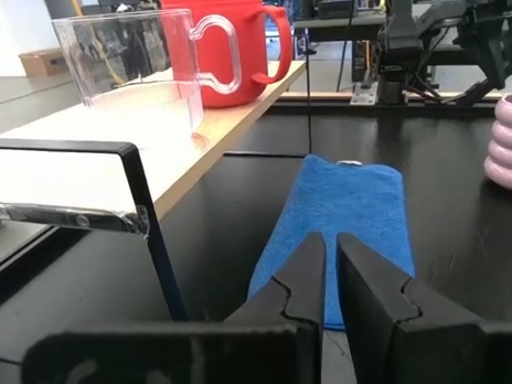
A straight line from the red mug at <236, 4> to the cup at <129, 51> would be 13.2 centimeters long.
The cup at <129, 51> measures 9.1 centimeters across.
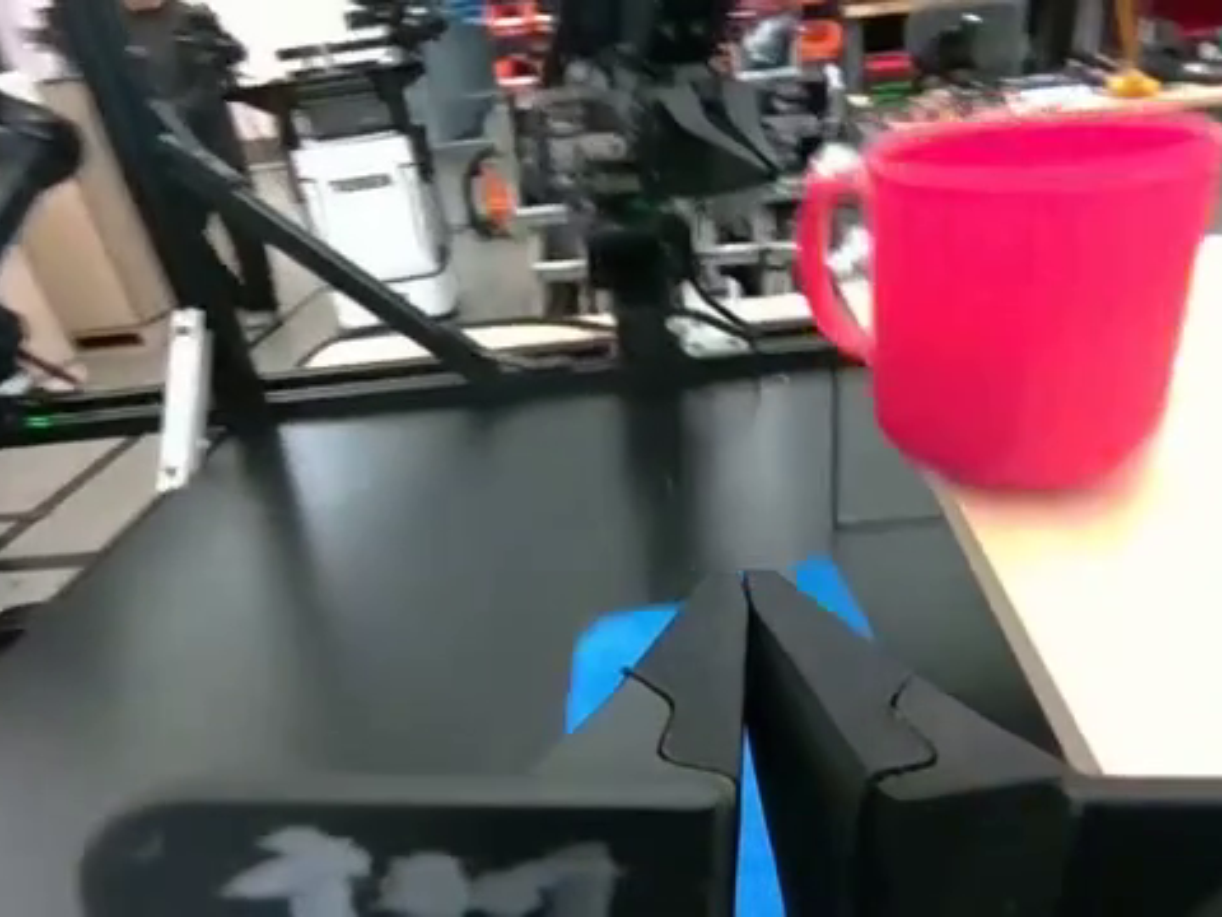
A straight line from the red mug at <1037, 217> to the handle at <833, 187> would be 9.9 centimeters long.
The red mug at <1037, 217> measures 11.5 centimeters across.
